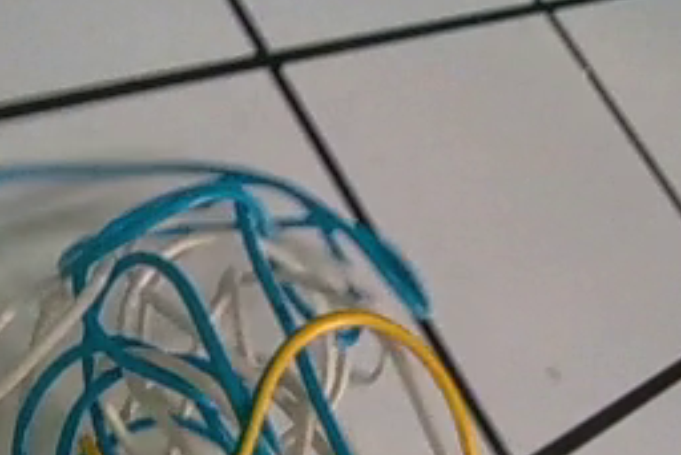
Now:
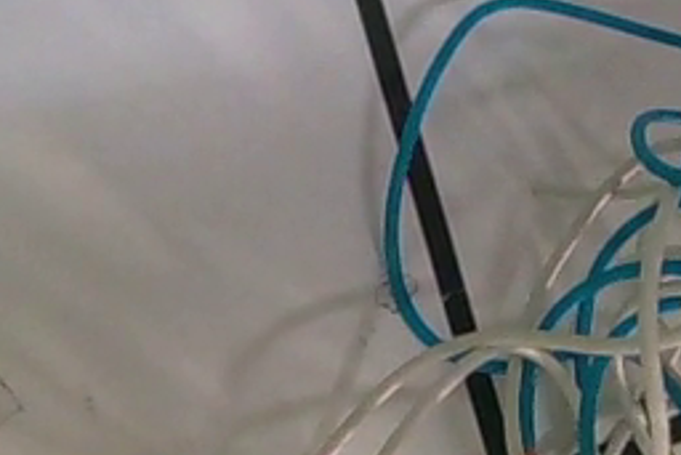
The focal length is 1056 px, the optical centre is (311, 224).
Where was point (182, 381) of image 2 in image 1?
out of view
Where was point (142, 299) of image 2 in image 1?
out of view
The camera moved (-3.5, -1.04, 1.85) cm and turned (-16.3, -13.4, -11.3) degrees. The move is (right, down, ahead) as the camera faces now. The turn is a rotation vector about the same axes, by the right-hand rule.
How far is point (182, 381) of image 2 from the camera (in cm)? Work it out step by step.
In image 1: out of view, so can't triangulate
Estimated depth: about 12.8 cm
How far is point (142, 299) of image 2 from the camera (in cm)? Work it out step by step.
In image 1: out of view, so can't triangulate
Estimated depth: about 12.8 cm
